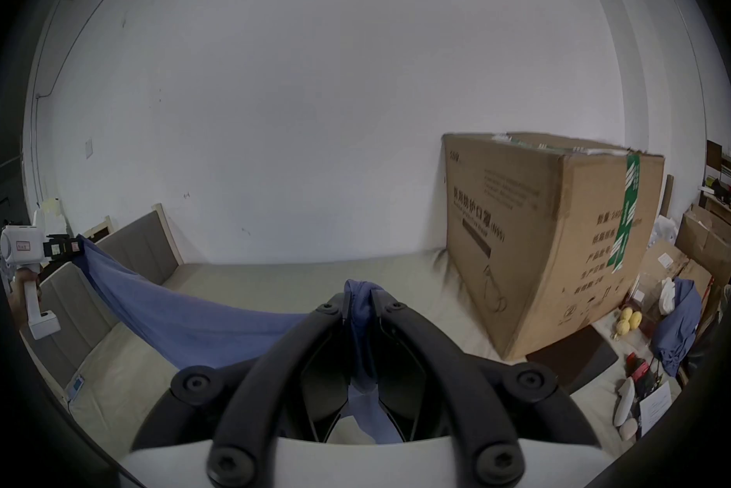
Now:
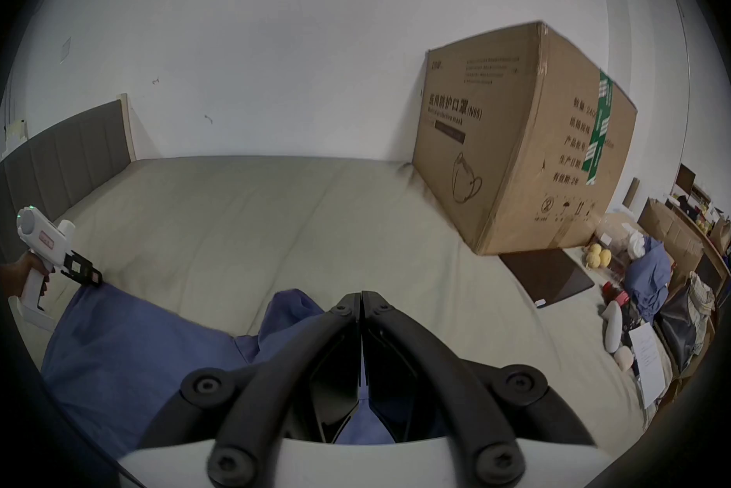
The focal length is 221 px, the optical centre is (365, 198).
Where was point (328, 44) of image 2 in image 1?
[343, 152]
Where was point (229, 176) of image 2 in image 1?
[278, 296]
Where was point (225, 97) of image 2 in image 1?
[257, 213]
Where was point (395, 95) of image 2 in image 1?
[420, 189]
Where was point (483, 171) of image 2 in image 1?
[508, 294]
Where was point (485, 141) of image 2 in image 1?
[508, 266]
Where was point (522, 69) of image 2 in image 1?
[541, 208]
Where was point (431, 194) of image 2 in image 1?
[466, 293]
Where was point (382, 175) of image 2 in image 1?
[418, 275]
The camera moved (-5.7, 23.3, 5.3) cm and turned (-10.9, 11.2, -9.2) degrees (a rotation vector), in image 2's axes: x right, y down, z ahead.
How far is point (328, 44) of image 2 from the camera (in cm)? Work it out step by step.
In image 1: (343, 152)
Lens distortion: too large to triangulate
Depth ≈ 70.7 cm
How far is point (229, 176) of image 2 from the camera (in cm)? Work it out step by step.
In image 1: (278, 296)
Lens distortion: too large to triangulate
Depth ≈ 65.2 cm
